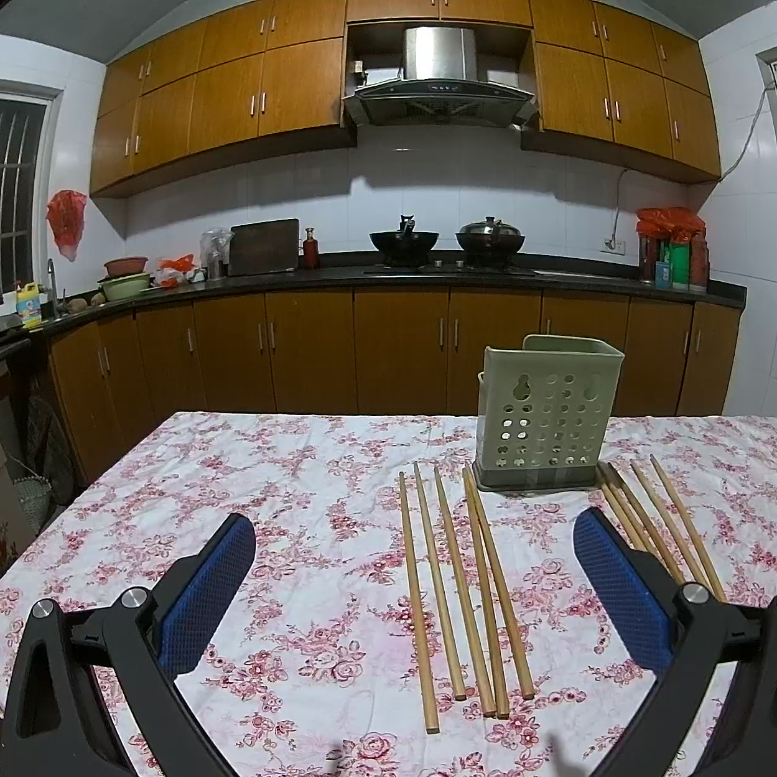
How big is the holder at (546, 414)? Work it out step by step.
Physical span ≈ 15.9 cm
Opposite edges: (545, 489), (552, 335)
Span in the image = √((552 − 545)² + (489 − 335)²) = 154 px
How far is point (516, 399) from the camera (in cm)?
33.8
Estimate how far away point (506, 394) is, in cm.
33.6
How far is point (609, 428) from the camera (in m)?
0.50
